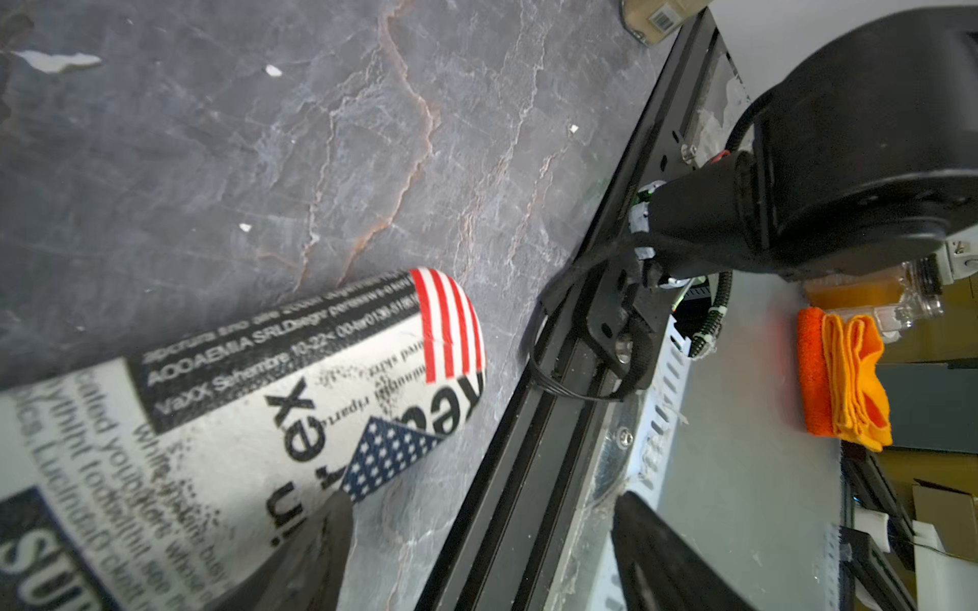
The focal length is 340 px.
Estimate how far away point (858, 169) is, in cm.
13.0
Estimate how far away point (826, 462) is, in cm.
42.2
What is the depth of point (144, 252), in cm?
10.2
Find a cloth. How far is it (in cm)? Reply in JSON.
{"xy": [840, 349], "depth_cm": 36.9}
